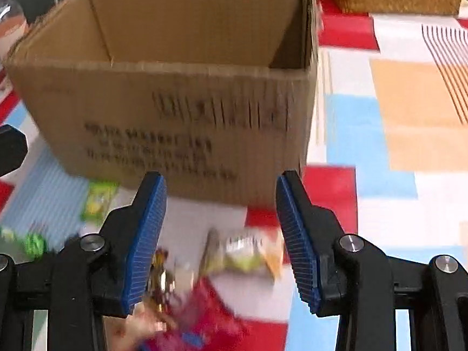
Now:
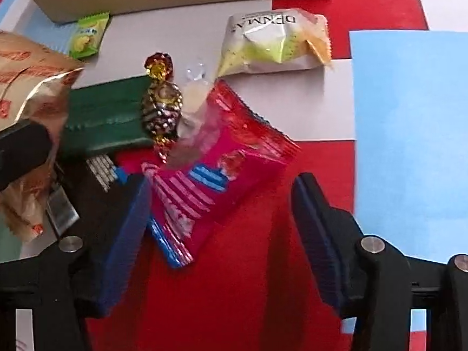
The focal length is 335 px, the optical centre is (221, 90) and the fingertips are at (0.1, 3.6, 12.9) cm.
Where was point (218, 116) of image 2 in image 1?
[199, 299]
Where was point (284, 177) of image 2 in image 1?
[240, 346]
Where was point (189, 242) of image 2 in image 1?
out of view
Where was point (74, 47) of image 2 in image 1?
[87, 211]
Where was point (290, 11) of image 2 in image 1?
[259, 232]
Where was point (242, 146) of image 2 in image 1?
[215, 322]
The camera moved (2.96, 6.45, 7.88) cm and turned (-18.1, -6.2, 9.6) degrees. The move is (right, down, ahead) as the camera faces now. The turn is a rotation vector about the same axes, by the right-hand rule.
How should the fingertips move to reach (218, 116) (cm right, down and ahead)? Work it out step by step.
In image 1: (199, 299)
Lens distortion: too large to triangulate
Depth ≈ 15.2 cm
Right of the camera = (x - centre x) * depth / focal length = (218 - 221) * 15.2 / 335 = -0.1 cm
Down from the camera = (y - centre y) * depth / focal length = (116 - 90) * 15.2 / 335 = 1.2 cm
Offset = (right, down, depth) - fingertips = (-0.1, 1.2, 15.2) - (0.1, 3.6, 12.9) = (-0.2, -2.4, 2.3) cm
Between the fingers? no
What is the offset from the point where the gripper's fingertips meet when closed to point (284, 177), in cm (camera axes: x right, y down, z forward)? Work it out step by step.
In image 1: (240, 346)
Lens distortion: too large to triangulate
Depth ≈ 15.1 cm
Right of the camera ≈ 3.0 cm
Down from the camera ≈ 4.1 cm
Offset = (right, down, depth) - fingertips = (3.0, 4.1, 15.1) - (0.1, 3.6, 12.9) = (2.9, 0.5, 2.2) cm
Between the fingers? no
